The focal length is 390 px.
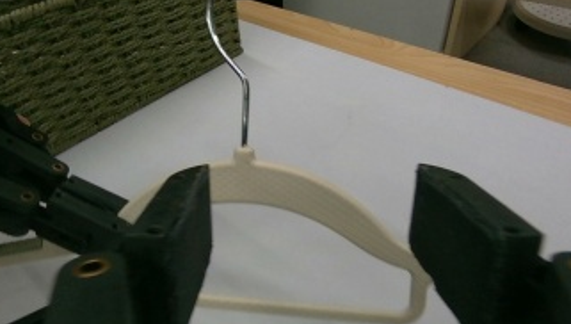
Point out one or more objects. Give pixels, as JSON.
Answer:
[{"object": "hanger", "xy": [303, 191]}]

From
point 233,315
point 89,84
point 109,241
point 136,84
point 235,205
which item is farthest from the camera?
point 136,84

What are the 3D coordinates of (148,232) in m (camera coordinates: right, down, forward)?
(-0.026, 0.013, 0.072)

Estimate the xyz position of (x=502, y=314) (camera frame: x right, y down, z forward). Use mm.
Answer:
(42, 30, 75)

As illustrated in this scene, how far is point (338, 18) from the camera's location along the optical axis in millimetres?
1590

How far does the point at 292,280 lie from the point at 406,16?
4.601ft

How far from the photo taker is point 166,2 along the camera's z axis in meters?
0.36

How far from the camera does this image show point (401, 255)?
0.527ft

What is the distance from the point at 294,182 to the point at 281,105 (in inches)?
8.86

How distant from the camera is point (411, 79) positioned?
39.2 cm

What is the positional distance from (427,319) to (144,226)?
0.19 meters

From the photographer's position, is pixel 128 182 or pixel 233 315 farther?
pixel 128 182

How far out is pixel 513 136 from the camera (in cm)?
32.0

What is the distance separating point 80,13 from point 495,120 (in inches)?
14.01

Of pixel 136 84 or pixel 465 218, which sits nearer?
pixel 465 218

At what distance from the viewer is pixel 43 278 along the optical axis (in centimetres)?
24.6

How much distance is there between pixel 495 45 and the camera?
5.249 ft

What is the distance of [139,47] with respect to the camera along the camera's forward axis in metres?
0.35
